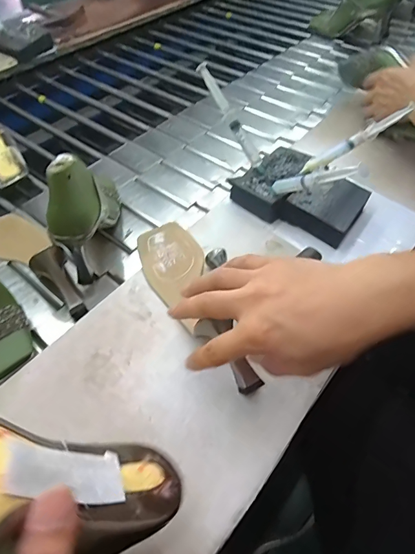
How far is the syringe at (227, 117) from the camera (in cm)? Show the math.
Edges: (199, 64), (263, 172)
Actual size ≈ 17.2 cm
Size in pixels = √((263 − 199)² + (172 − 64)²) = 126 px
Focal length ≈ 390 px
Distance from the camera = focal length × actual size ÷ size in pixels = 390 × 17.2 ÷ 126 = 53.2 cm
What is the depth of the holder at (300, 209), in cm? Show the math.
Edges: (228, 180), (340, 245)
Actual size ≈ 17.7 cm
Size in pixels = √((340 − 228)² + (245 − 180)²) = 129 px
Distance from the camera = focal length × actual size ÷ size in pixels = 390 × 17.7 ÷ 129 = 53.5 cm
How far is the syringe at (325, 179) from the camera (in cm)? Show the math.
Edges: (272, 191), (364, 167)
Actual size ≈ 10.9 cm
Size in pixels = √((364 − 272)² + (191 − 167)²) = 95 px
Distance from the camera = focal length × actual size ÷ size in pixels = 390 × 10.9 ÷ 95 = 44.7 cm
